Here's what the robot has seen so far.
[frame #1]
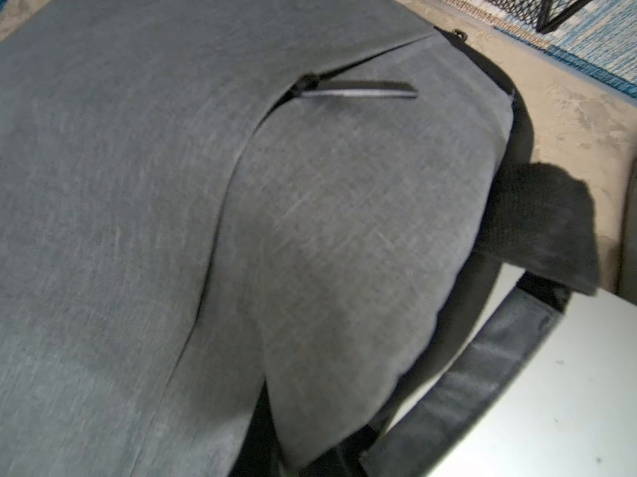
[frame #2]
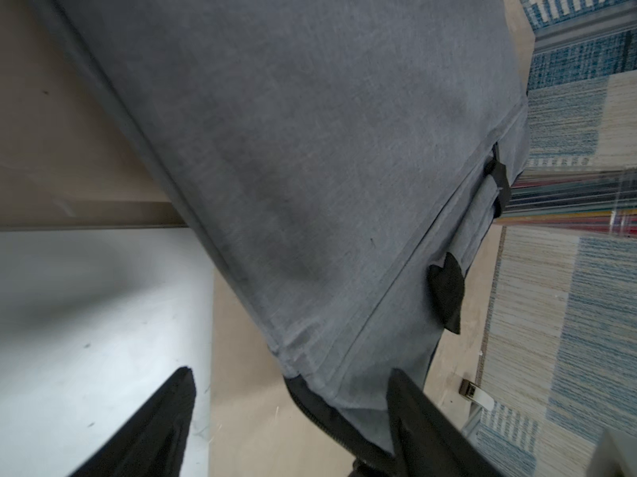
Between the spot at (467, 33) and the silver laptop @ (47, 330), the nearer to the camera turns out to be the silver laptop @ (47, 330).
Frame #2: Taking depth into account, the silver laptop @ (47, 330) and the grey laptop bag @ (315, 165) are 12 centimeters apart.
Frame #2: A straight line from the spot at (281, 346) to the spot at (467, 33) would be 24 centimeters long.
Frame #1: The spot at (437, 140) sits 8 centimeters from the camera.
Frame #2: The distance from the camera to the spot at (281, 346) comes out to 12 centimeters.
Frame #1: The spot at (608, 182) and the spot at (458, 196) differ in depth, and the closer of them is the spot at (458, 196).
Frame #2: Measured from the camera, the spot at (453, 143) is 21 centimeters away.
